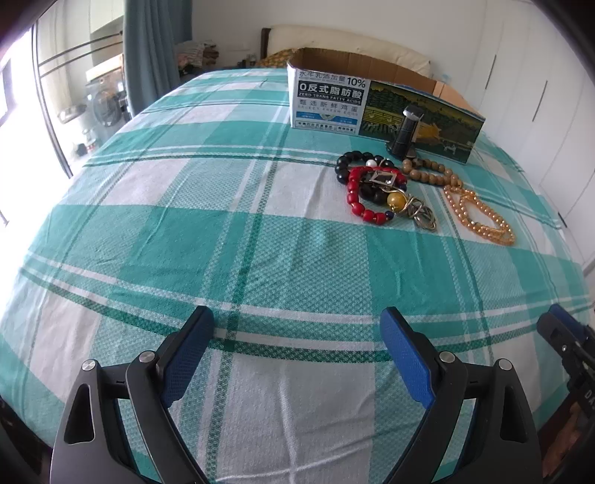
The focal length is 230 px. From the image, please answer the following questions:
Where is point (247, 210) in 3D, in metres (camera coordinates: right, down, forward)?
(-0.036, -0.027, 0.170)

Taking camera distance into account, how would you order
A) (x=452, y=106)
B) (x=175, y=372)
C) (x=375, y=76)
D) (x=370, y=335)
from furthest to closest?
(x=375, y=76), (x=452, y=106), (x=370, y=335), (x=175, y=372)

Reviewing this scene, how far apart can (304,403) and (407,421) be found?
0.059 metres

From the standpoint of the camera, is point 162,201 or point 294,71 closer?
point 162,201

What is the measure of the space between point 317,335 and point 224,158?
188 millimetres

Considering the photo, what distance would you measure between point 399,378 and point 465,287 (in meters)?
0.092

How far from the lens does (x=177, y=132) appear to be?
0.255 m

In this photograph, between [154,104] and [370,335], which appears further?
[154,104]

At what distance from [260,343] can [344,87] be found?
10.50 inches

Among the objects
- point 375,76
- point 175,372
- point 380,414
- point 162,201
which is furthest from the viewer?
point 375,76

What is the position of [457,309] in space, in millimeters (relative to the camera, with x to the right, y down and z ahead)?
(115, 45, 129)

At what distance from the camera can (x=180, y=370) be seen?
0.071 meters

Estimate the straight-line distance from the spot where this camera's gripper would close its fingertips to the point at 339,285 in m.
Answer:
0.030

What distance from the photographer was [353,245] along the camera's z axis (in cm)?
15.7

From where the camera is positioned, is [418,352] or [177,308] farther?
[177,308]

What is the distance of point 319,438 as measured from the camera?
0.083 metres

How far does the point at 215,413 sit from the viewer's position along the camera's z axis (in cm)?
8.7

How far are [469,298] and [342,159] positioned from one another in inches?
6.60

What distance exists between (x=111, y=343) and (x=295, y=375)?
113mm

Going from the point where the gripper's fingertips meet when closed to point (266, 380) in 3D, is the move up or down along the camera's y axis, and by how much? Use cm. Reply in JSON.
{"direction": "down", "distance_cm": 3.2}

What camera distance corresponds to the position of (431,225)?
174 mm

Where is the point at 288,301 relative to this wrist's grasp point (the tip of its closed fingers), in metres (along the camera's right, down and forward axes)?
(-0.004, -0.004, -0.001)

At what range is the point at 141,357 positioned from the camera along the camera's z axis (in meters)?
0.065

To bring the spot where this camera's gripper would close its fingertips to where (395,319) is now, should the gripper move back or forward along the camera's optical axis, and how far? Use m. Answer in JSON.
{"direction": "back", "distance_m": 0.033}

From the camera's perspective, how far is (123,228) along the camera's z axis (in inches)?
5.95

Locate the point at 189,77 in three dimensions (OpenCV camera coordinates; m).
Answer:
(-0.980, -1.553, 1.523)

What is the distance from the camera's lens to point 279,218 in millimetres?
167
